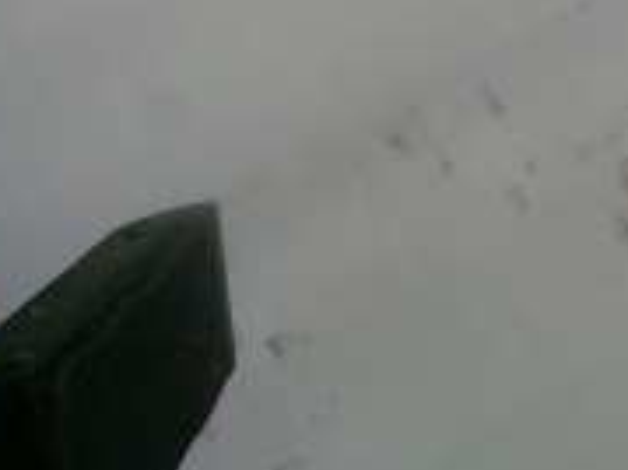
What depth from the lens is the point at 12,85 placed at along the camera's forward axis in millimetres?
235

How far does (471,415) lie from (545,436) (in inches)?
0.94

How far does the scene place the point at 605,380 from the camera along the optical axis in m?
0.224

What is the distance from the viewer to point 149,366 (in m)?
0.082

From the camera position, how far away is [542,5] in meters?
0.204

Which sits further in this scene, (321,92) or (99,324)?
(321,92)

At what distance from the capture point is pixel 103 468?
2.91 inches

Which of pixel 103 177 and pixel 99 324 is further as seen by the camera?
pixel 103 177

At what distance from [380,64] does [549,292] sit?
8.4 cm

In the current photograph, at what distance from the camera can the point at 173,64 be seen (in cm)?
22.6

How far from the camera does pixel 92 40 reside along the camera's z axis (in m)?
0.228

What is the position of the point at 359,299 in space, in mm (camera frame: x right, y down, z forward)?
(14, 19, 231)

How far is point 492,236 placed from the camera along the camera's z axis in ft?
0.724

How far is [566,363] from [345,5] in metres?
0.124

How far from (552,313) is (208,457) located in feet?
0.376

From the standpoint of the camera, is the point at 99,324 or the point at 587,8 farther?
the point at 587,8

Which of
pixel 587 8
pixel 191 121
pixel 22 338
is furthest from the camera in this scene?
pixel 191 121

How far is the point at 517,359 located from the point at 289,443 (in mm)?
75

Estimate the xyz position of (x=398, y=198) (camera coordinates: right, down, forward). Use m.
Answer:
(0.025, -0.011, 0.223)

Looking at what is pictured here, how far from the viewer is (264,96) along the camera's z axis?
0.732 feet

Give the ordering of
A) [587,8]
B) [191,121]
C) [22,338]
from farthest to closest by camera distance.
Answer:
[191,121], [587,8], [22,338]

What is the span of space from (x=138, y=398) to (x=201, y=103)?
157 mm

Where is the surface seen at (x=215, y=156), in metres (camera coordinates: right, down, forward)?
(-0.027, -0.023, 0.229)
